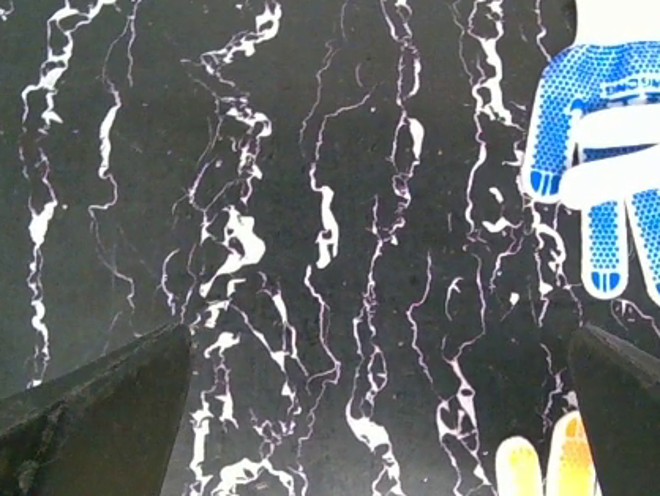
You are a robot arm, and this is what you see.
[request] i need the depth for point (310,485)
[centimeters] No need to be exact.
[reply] 37 cm.
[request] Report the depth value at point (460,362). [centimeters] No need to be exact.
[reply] 38 cm.
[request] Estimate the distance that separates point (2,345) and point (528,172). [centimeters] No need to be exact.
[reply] 34 cm.
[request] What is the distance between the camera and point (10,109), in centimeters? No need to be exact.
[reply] 42 cm.
